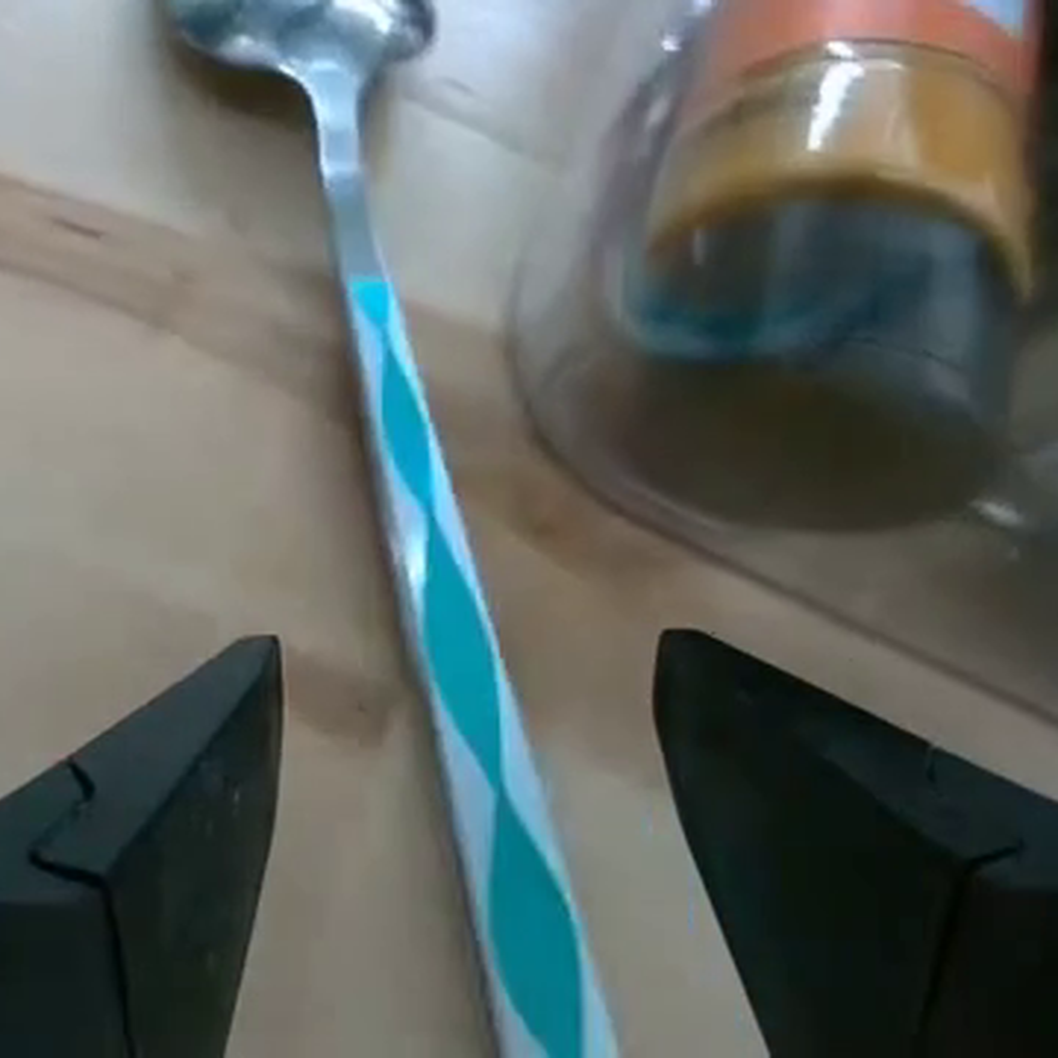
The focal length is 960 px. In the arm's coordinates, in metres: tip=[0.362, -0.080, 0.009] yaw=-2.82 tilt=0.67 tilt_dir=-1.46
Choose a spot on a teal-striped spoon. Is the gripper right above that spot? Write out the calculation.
Teal-striped spoon: pixel (421, 553)
Spot straight below the gripper: (468, 697)
Gap right in the image ≈ -0.006 m
Gap up in the image ≈ 0.019 m
Image right, in the arm's axes = (cos(yaw), sin(yaw)) = (cos(-2.82), sin(-2.82)) = (-0.949, -0.316)
Image up, in the arm's axes = (-sin(yaw), cos(yaw)) = (0.316, -0.949)
Move = gap right × image right + gap up × image up = -0.006 × (-0.949, -0.316) + 0.019 × (0.316, -0.949) = (0.012, -0.016) m
New position = tip + move = (0.362, -0.080) + (0.012, -0.016) = (0.374, -0.096) m
Distance to move = √(0.012² + (-0.016)²) = 0.02000 m
Lined up (within 0.02 m)? 0.02000 ≥ 0.02, so no
